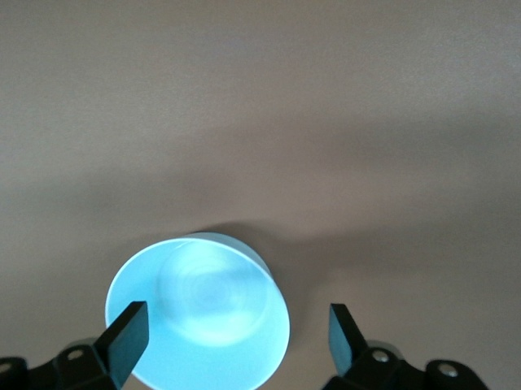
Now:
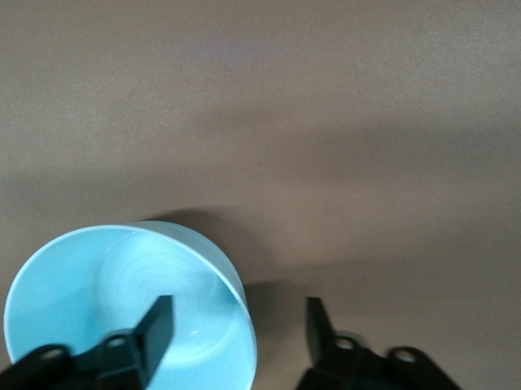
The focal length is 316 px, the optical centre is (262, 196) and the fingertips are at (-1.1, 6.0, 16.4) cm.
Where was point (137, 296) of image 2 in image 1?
[190, 290]
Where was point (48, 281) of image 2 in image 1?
[130, 283]
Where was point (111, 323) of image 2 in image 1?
[171, 313]
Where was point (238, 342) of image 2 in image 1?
[272, 319]
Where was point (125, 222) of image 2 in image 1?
[178, 234]
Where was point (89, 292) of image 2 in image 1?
[154, 291]
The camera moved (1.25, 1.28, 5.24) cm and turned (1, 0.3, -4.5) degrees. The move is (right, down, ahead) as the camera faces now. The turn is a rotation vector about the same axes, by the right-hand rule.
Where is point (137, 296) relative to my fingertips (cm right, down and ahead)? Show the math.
In image 1: (190, 290)
Lens distortion: small
Without the rotation = (190, 290) rotated by (-1, -0.3, 4.5) degrees = (180, 290)
Disparity in x = 180 - 137 = 43 px
Pixels from centre = 180 - 262 = -82 px
Depth = (focal length × move right - pixels from centre × move ahead) / disparity = (316 × 1.25 - (-82) × 5.24) / 43 = (395 - (-429.68)) / 43 = 824.68 / 43 = 19.2 cm
Right of the camera = (x - centre x) × depth / focal length = (137 - 262) × 19.2 / 316 = -7.6 cm
Down from the camera = (y - centre y) × depth / focal length = (296 - 196) × 19.2 / 316 = 6.1 cm
Offset = (right, down, depth) - fingertips = (-7.6, 6.1, 19.2) - (-1.1, 6.0, 16.4) = (-6.5, 0.1, 2.8) cm
Between the fingers? no
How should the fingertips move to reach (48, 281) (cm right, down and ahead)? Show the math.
In image 1: (130, 283)
Lens distortion: small
Without the rotation = (130, 283) rotated by (-1, -0.3, 4.5) degrees = (121, 278)
Disparity in x = 121 - 48 = 73 px
Pixels from centre = 121 - 262 = -141 px
Depth = (focal length × move right - pixels from centre × move ahead) / disparity = (316 × 1.25 - (-141) × 5.24) / 73 = (395 - (-738.84)) / 73 = 1133.84 / 73 = 15.5 cm
Right of the camera = (x - centre x) × depth / focal length = (48 - 262) × 15.5 / 316 = -10.5 cm
Down from the camera = (y - centre y) × depth / focal length = (281 - 196) × 15.5 / 316 = 4.2 cm
Offset = (right, down, depth) - fingertips = (-10.5, 4.2, 15.5) - (-1.1, 6.0, 16.4) = (-9.4, -1.8, -0.9) cm
Between the fingers? no
